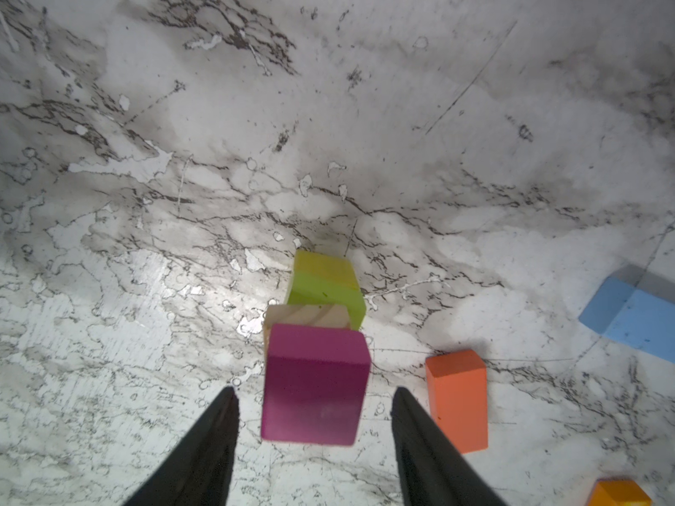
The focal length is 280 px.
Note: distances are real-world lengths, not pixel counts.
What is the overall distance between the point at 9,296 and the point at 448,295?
0.779 ft

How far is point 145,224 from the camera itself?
134 millimetres

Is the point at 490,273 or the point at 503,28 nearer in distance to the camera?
the point at 503,28

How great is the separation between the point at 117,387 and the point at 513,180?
246 mm

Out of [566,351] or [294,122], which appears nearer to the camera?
[294,122]

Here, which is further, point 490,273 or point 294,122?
point 490,273

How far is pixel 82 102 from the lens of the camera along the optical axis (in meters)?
0.114

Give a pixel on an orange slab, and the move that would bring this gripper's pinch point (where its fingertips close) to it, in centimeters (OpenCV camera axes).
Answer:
(458,399), offset (7.7, 3.1, 7.5)

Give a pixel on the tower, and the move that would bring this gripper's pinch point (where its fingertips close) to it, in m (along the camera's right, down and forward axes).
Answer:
[324,289], offset (0.003, -0.034, 0.016)

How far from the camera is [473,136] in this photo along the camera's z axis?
0.138 m

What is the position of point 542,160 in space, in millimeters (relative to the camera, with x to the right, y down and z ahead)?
(100, -43, 145)

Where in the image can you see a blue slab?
(646, 324)

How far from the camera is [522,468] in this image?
0.218 metres

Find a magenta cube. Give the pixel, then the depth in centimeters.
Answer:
[314, 390], 8.1 centimeters

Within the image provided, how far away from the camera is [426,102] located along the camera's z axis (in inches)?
5.13

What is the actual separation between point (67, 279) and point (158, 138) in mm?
88

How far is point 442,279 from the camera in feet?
0.528

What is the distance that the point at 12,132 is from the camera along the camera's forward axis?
0.114 meters

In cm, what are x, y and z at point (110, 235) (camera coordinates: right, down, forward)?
(-11.4, -0.8, 13.3)

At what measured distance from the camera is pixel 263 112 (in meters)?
0.124
